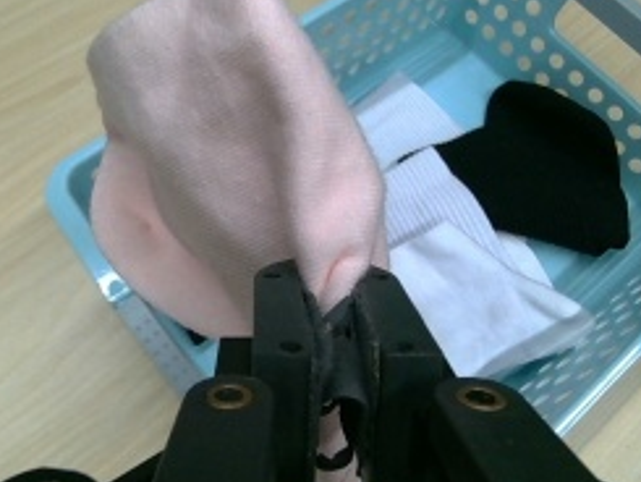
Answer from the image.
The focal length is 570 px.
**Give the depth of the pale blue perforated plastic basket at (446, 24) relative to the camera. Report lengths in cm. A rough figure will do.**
37cm

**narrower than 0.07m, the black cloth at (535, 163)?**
no

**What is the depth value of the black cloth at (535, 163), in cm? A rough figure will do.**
33cm

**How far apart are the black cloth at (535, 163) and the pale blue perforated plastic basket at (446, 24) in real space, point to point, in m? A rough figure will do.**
0.12m

